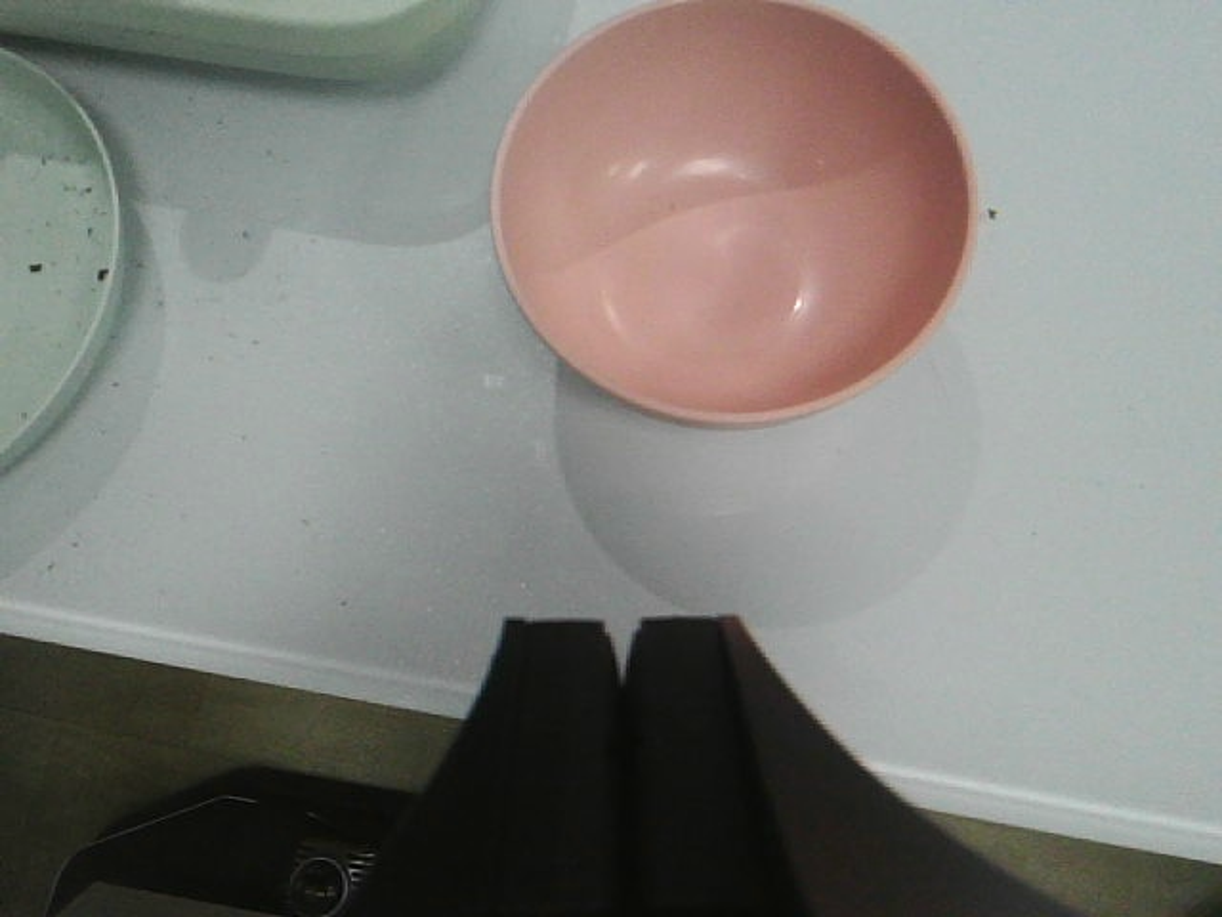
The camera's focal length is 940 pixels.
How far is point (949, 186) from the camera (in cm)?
28.6
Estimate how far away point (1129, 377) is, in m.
0.306
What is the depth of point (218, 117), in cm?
34.8
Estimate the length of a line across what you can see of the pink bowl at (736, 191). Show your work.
Actual size ≈ 13.8 cm
Opposite edges: (493, 212), (972, 212)
Size in the image = 972 - 493 = 479 px
